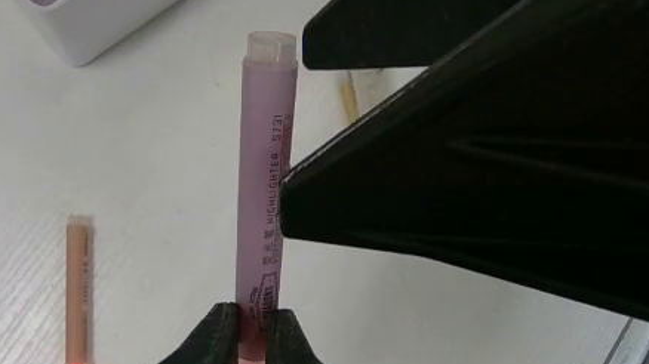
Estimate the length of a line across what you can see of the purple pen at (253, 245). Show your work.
Real size ≈ 1.0 cm
Edges: (238, 244), (282, 247)
Size in the image = √((282 − 238)² + (247 − 244)²) = 44 px
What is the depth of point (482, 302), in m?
0.344
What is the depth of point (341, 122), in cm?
34.4
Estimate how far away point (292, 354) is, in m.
0.109
